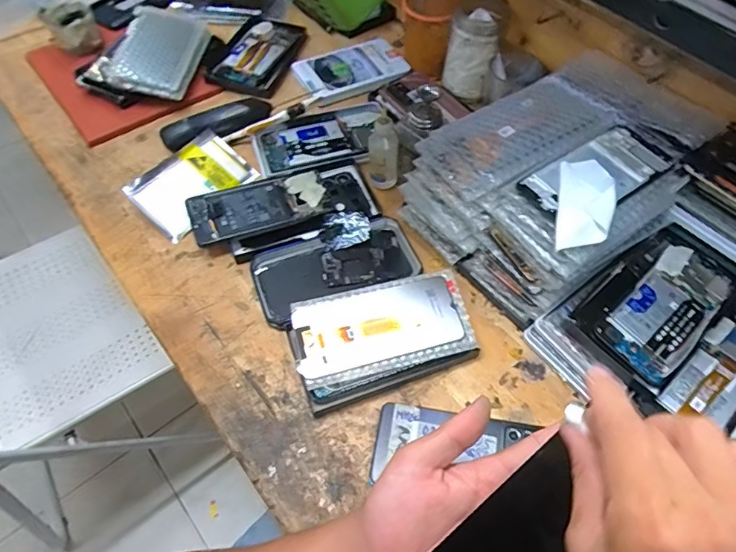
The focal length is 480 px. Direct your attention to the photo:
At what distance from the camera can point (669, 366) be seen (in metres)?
0.421

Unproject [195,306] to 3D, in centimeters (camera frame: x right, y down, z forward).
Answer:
(-17.7, 3.2, 50.5)

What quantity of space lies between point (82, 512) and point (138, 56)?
866 millimetres

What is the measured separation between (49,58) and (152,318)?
445 mm

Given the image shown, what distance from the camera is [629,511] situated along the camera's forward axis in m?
0.197

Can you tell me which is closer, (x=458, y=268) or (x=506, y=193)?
(x=506, y=193)

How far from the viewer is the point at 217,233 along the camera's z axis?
53.0 cm

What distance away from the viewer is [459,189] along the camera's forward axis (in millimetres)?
453

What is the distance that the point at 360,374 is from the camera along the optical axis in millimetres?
451

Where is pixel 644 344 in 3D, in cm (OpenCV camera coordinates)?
(25.6, 6.4, 43.1)

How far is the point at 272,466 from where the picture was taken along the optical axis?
1.387 feet

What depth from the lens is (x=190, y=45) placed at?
0.692 meters

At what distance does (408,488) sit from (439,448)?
31 mm

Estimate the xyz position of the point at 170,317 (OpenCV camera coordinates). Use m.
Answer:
(-0.198, 0.042, 0.495)

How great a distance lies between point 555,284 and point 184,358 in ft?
1.185

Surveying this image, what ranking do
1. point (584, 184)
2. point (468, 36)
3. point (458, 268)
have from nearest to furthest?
point (584, 184)
point (458, 268)
point (468, 36)

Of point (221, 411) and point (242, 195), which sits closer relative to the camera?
point (221, 411)

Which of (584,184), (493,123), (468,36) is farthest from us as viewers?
(468,36)

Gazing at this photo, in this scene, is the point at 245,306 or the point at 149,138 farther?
the point at 149,138

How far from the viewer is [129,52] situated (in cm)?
65.8

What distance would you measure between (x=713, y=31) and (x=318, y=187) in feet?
1.354

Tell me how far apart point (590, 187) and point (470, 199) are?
0.107 metres

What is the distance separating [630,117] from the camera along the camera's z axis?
0.490 meters
